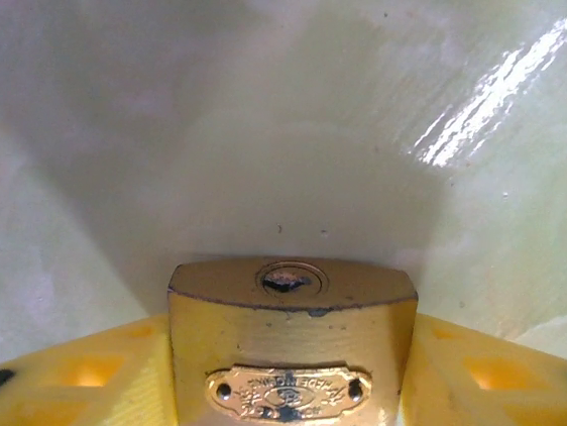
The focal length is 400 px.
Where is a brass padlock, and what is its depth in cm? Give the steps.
Position in the image: (281, 340)
Edge pixels: (172, 342), (410, 342)
Size in pixels = 410 - 172 = 238 px
True size ~ 4.7 cm
Depth = focal length * true size / size in pixels = 400 * 4.7 / 238 = 7.9 cm
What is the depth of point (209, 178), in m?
0.081
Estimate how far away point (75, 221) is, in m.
0.084
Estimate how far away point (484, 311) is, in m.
0.090
